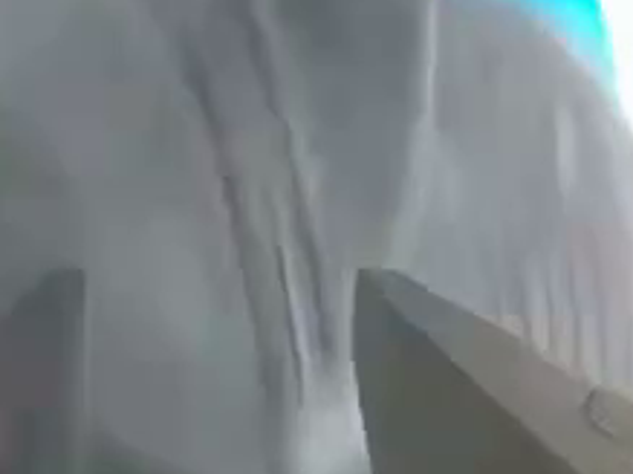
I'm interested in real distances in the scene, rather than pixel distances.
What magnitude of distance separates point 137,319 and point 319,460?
3.9cm

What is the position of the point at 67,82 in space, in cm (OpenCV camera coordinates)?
(-4.3, -2.6, 15.4)

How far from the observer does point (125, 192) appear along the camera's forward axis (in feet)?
0.505

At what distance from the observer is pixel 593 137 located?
19.5cm

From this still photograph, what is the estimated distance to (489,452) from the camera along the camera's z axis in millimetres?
80

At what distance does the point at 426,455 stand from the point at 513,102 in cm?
11.1

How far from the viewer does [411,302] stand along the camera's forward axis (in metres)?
0.098

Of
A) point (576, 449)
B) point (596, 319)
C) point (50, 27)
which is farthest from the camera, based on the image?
point (596, 319)

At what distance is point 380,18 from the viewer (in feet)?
0.548

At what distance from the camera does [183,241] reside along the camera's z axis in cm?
15.6

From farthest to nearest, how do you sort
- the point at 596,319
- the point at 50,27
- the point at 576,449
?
the point at 596,319 > the point at 50,27 > the point at 576,449

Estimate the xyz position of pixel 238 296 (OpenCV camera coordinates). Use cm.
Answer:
(-1.4, 1.0, 15.8)

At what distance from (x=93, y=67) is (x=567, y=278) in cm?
9.6

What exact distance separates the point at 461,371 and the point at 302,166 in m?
0.083

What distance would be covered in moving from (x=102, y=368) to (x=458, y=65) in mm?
89

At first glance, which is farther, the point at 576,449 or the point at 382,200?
the point at 382,200

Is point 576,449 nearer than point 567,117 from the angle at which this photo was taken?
Yes

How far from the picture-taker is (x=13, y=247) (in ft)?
0.496

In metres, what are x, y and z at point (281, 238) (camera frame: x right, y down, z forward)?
(-0.007, 0.000, 0.160)

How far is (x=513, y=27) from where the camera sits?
0.644 feet

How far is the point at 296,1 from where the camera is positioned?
6.36 inches
